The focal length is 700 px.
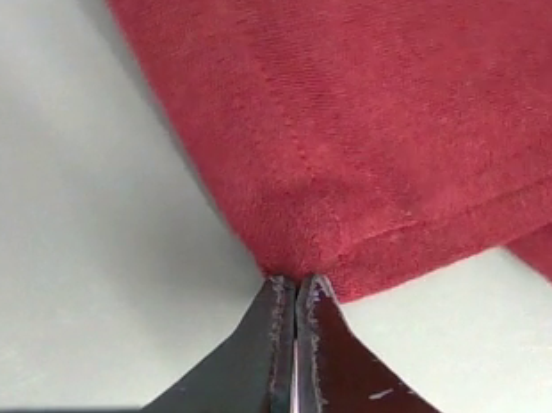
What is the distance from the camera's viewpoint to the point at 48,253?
0.449ft

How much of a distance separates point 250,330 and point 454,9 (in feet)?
0.226

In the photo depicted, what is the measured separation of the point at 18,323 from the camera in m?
0.141

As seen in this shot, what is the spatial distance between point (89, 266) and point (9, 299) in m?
0.017

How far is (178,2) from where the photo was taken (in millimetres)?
117

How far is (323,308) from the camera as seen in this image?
12.1 cm

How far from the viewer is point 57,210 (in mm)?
134

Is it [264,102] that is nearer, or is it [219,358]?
[219,358]

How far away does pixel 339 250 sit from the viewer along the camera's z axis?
14.1 centimetres

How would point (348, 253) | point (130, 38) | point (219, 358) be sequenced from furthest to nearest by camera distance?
point (348, 253) → point (130, 38) → point (219, 358)

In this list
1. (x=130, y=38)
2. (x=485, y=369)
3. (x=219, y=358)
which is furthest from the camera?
(x=485, y=369)

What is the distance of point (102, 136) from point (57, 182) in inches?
0.49

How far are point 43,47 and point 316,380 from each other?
76mm

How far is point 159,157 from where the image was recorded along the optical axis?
0.135m

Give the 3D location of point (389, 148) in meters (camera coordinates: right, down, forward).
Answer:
(0.022, -0.011, 0.134)

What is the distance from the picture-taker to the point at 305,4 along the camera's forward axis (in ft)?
0.396

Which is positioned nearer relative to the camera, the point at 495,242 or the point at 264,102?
the point at 264,102

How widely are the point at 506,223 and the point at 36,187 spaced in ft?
0.312

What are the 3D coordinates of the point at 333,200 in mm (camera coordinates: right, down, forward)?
(11, -1, 135)

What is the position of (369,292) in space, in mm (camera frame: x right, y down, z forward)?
(20, 18, 149)

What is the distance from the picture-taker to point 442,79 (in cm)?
13.1

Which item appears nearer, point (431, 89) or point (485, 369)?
point (431, 89)
